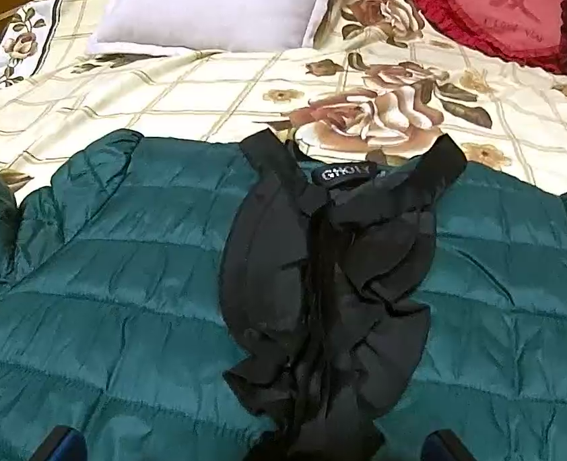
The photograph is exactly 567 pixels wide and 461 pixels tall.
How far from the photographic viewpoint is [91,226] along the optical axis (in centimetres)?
25.6

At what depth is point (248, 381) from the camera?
0.163 metres

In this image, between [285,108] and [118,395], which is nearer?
[118,395]

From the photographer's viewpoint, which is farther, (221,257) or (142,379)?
(221,257)

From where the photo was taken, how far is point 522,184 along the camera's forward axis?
27.2 cm

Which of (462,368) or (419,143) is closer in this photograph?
(462,368)

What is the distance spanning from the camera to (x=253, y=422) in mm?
157

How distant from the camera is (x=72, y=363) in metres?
0.176

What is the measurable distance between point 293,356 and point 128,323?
8.7 cm

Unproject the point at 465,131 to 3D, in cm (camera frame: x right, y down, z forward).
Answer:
(19.1, -11.1, 39.9)

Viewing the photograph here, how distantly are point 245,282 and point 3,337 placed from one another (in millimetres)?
142

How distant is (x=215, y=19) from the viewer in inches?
24.12

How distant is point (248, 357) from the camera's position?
0.180m

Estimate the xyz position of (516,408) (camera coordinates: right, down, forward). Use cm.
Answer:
(11.2, 7.7, 15.9)

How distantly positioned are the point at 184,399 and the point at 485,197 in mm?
227

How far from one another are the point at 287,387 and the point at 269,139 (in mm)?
204

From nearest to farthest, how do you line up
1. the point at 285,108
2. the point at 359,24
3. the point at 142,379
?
the point at 142,379
the point at 285,108
the point at 359,24

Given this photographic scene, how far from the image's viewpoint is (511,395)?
16.4 cm

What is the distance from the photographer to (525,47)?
0.723 meters

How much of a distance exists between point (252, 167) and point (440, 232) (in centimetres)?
13.4

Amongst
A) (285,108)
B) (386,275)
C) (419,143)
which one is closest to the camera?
(386,275)

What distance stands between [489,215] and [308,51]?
16.87 inches

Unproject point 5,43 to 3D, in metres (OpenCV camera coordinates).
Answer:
(-0.596, -0.461, 0.709)
